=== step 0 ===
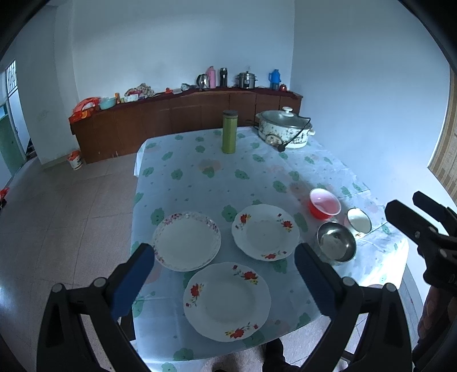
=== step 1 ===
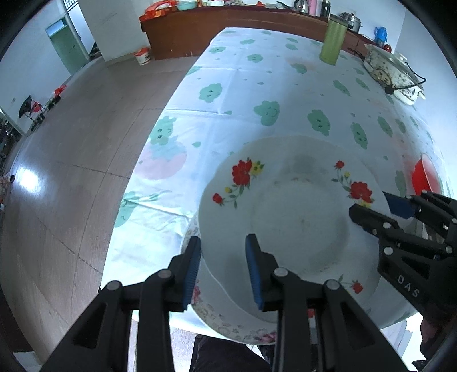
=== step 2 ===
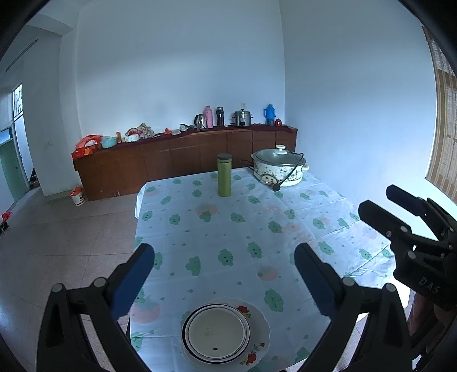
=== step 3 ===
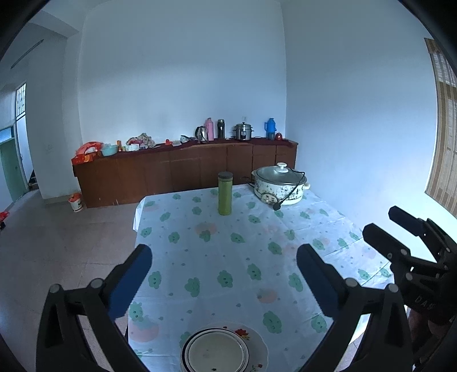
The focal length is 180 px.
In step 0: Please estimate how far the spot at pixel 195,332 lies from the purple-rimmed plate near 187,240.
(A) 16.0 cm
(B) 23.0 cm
(B)
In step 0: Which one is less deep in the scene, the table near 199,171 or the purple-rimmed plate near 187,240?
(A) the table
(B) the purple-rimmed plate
(B)
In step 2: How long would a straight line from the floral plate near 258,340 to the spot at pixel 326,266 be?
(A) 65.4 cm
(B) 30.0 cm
(B)
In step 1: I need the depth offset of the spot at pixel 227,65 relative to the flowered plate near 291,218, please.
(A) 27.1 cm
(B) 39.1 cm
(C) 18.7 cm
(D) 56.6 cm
(C)
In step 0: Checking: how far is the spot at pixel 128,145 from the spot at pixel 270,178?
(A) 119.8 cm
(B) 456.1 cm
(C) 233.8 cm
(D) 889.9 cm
(C)
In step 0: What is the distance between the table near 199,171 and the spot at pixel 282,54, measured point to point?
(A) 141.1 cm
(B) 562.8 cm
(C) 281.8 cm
(C)
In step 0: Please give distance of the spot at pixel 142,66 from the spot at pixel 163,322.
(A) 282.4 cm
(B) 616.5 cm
(A)
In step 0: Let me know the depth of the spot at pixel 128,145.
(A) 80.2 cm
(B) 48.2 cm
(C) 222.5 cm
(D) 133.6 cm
(C)
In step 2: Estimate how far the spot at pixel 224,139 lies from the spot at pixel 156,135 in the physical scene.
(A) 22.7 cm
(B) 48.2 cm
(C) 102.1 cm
(C)
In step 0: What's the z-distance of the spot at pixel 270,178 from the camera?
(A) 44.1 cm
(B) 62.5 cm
(B)
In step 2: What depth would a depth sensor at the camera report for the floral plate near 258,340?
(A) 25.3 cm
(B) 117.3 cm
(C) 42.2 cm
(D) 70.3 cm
(A)
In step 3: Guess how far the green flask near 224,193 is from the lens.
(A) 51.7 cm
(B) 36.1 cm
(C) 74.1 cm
(C)
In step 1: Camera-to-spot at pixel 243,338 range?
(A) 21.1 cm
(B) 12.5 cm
(B)
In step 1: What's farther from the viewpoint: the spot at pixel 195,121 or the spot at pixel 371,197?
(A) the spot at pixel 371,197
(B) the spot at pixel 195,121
(B)
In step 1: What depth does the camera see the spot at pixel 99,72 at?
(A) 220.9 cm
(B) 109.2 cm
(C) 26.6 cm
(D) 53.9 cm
(A)
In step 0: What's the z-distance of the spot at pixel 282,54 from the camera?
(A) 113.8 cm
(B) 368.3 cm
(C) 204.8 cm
(C)
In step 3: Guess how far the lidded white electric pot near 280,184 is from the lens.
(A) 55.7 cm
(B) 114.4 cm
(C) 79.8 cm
(C)
